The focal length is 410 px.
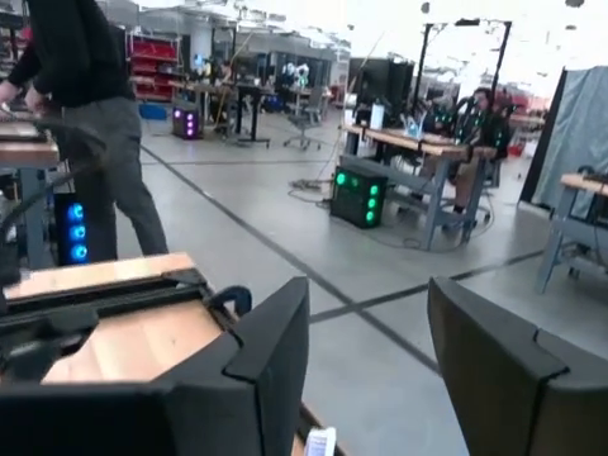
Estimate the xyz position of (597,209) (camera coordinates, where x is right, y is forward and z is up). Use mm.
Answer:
(1906, 2514, 119)

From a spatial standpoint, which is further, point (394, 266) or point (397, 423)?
point (394, 266)

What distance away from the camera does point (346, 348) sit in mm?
1989

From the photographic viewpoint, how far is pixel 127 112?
72.10 inches

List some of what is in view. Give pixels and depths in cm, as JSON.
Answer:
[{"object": "person", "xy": [84, 89], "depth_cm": 172.2}]

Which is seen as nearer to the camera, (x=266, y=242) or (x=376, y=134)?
(x=266, y=242)

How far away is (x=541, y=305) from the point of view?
2.57 m

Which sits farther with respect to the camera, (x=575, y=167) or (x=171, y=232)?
(x=575, y=167)

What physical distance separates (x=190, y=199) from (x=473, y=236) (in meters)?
2.67

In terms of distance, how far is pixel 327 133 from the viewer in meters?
6.58

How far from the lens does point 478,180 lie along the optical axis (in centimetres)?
347.0

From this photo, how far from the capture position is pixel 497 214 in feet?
14.74

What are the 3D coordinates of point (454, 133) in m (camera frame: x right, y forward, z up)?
(1.286, 3.414, 0.808)

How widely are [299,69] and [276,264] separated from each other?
173.55 inches

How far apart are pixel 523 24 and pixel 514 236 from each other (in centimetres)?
304.2

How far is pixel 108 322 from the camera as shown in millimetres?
616

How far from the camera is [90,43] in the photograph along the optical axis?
170.4 cm

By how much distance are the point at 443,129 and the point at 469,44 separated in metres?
1.37
